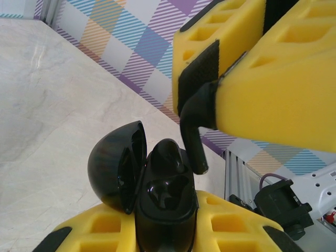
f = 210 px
Quick one: depth of the open black case at pixel [163, 194]? Reply in plain English. Somewhere near 0.071 m.
Compute the depth of the black earbud at pixel [193, 131] in camera coordinates. Reply in plain English. I'd estimate 0.066 m.
From the camera's point of view, how much farther is the spot at [24, 13] than the spot at [119, 227]? Reply in plain English. 0.534 m farther.
What's the distance from my viewpoint to the spot at [206, 49]? Reply in plain English. The spot at [206, 49] sits about 0.067 m away.
Need depth of the spot at [183, 115] from the camera. Reply in plain English. Around 0.063 m.
Is the spot at [191, 241] nearer the camera than the spot at [52, 15] is? True or false? True.
I want to know how far the spot at [101, 228] is from the camera. Reply in plain English. About 0.067 m from the camera.
How much is the distance from the black earbud at pixel [193, 131] to the open black case at pixel [163, 194]? Reply in plain English. Looks like 0.024 m.
